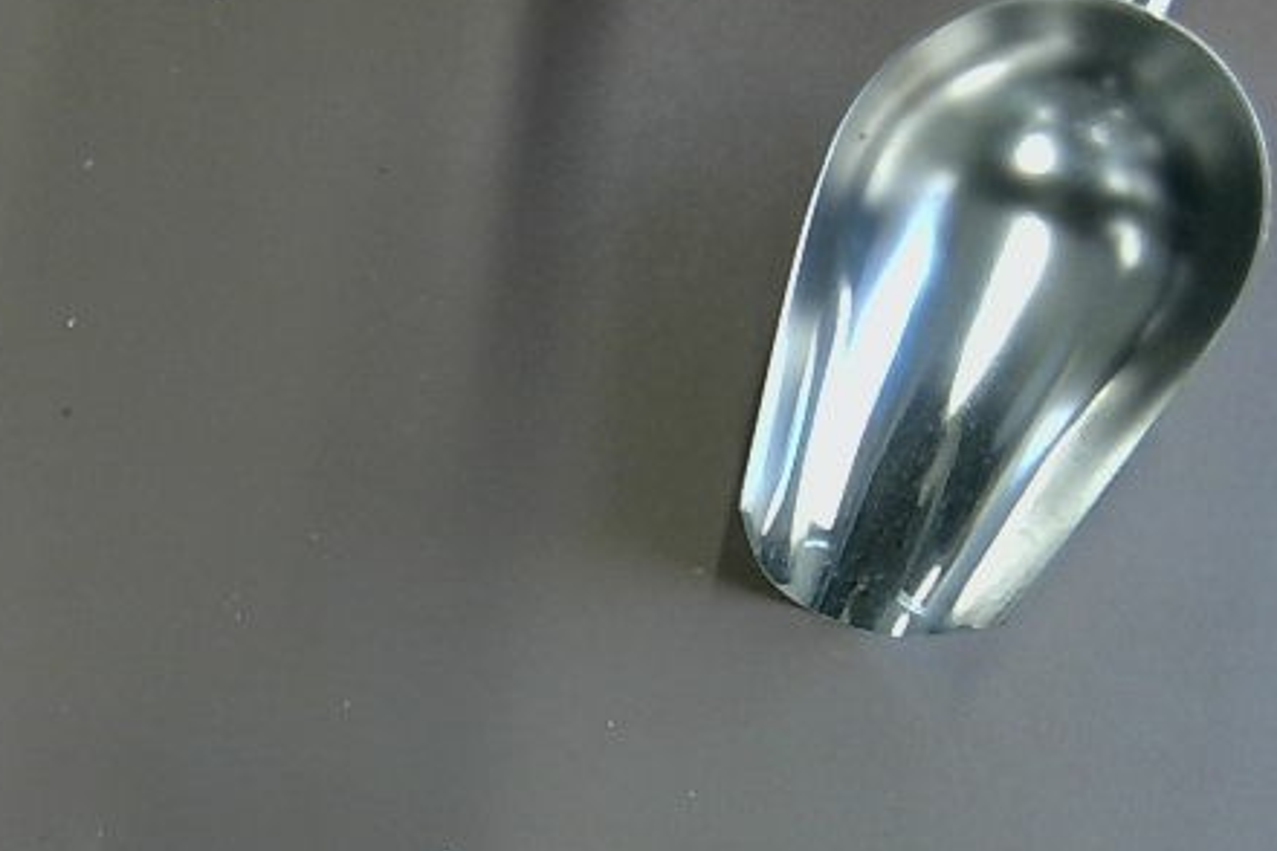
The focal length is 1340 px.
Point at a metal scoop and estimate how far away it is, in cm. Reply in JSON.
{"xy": [1006, 328], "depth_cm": 31.5}
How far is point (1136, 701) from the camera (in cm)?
33.0
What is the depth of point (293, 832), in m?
0.340
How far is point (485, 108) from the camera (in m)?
0.344
